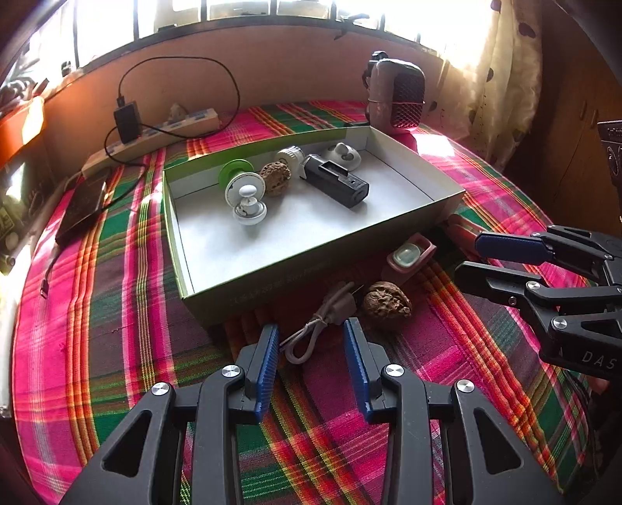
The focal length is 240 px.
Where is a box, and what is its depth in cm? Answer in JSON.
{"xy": [272, 267], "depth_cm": 11.8}
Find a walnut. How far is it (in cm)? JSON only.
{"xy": [387, 304], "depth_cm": 12.1}
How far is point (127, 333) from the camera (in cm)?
12.0
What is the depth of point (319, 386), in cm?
11.4
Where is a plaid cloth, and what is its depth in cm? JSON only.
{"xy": [117, 311], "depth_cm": 12.8}
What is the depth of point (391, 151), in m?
0.25
